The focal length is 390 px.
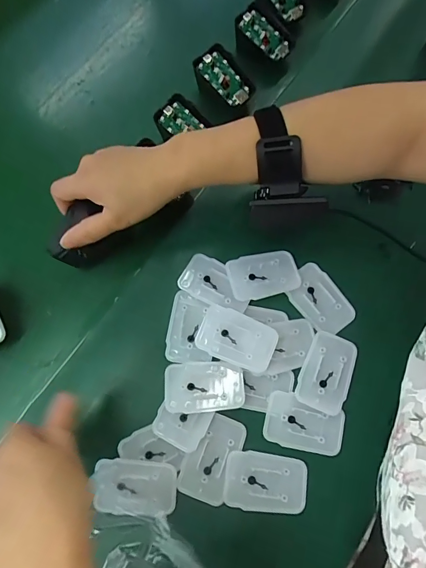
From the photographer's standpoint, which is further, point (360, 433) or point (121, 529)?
point (360, 433)

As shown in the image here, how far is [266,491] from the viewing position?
32.7 cm

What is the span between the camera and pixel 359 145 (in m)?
0.294

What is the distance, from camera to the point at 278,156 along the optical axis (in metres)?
0.305

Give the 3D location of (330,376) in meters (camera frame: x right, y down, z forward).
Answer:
(0.107, 0.085, 0.352)

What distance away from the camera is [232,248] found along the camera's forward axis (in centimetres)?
41.3

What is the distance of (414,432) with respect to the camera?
0.220m

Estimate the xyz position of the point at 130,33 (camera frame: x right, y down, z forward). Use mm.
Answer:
(-102, -310, 476)

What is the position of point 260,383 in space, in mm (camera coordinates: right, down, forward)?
(44, 92, 354)

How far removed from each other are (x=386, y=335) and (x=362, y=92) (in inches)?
9.28

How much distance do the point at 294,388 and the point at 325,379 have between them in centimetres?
3.0

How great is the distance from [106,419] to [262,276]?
20.0 centimetres

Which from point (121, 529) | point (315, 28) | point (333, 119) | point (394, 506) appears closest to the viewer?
point (394, 506)

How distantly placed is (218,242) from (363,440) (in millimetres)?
243

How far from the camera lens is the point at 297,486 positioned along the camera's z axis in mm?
330

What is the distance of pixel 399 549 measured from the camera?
0.185m

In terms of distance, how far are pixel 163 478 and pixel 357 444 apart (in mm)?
187

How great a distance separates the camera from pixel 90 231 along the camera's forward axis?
1.098 ft

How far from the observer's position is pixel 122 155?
32.5 centimetres

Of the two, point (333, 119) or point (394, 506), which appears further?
point (333, 119)

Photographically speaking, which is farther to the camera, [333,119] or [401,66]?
[401,66]

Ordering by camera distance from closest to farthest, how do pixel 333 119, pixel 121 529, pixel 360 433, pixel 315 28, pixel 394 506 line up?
pixel 394 506 < pixel 333 119 < pixel 121 529 < pixel 360 433 < pixel 315 28
